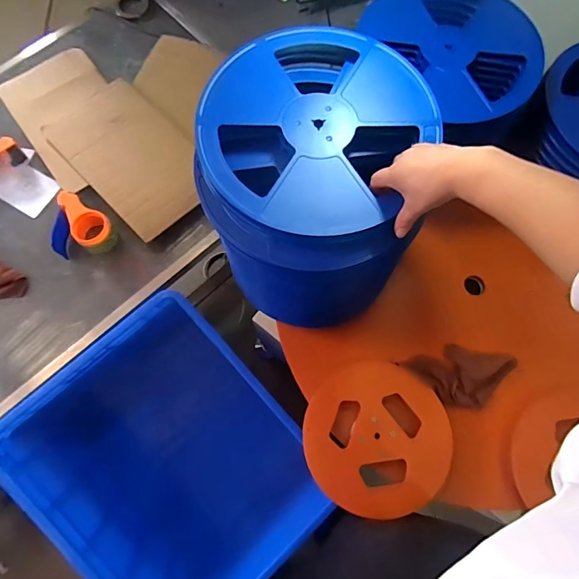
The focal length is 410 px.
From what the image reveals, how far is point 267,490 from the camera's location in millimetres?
1122

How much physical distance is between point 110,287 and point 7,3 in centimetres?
174.0

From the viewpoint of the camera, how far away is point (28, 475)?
2.761ft

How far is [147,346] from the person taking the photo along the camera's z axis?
113.6 centimetres

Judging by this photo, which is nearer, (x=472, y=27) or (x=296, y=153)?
(x=296, y=153)

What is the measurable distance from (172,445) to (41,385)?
398 mm

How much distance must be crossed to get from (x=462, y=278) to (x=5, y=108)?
1204 mm

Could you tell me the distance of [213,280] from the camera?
1285mm

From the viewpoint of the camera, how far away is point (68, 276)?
935mm

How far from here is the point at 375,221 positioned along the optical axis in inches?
20.35

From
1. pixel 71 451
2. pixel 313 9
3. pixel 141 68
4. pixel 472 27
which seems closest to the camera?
pixel 472 27

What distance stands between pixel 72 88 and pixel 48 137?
0.15 metres

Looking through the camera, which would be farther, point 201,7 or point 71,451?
point 201,7

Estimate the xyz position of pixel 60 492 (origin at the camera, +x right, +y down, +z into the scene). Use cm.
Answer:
(-48.9, 43.3, 88.6)

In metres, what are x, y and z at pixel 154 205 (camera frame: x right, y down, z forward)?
(-0.320, -0.200, 0.986)

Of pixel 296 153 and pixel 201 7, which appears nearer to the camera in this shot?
pixel 296 153

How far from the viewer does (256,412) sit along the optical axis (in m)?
1.19

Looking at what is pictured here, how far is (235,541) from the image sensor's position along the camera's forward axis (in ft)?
3.48

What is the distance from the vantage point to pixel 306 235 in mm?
522

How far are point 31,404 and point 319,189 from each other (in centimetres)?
75.1

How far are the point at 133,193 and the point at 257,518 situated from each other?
34.87 inches

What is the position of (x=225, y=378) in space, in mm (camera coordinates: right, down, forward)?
(-186, 256, 1195)

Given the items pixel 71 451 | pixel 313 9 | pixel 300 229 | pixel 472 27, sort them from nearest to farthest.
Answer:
1. pixel 300 229
2. pixel 472 27
3. pixel 71 451
4. pixel 313 9
